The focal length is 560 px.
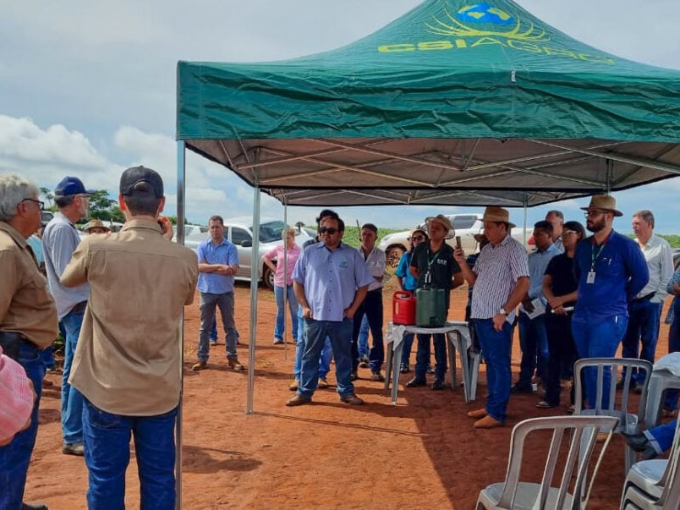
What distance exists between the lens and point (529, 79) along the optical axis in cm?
296

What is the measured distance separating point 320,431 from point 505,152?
3.14m

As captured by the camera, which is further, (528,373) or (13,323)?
(528,373)

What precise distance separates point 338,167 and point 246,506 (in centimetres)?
316

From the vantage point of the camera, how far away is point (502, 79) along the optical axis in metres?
2.96

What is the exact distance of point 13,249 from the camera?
2689mm

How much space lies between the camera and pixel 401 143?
5.11 m

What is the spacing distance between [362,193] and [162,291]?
5.27m

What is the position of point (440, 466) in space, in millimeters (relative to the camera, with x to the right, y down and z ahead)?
(751, 1582, 4159)

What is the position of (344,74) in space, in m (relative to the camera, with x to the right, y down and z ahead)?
(0.03, -0.97, 3.01)

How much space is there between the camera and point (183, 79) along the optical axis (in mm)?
2927

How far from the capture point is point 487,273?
500 centimetres

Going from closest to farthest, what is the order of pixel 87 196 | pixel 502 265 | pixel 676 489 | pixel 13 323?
pixel 676 489, pixel 13 323, pixel 87 196, pixel 502 265

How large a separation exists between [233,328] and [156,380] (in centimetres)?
502

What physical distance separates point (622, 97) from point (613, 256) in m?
1.75

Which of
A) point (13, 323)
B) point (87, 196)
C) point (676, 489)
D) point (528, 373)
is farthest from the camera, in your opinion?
point (528, 373)

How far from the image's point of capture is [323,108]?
301cm

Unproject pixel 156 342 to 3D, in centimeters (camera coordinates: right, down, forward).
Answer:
(-80, 38, 246)

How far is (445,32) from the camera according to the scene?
4064 mm

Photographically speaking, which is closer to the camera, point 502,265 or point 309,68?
point 309,68

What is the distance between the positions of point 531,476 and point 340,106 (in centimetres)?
292

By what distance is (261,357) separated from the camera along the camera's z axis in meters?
8.52

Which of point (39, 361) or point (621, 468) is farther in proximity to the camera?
point (621, 468)
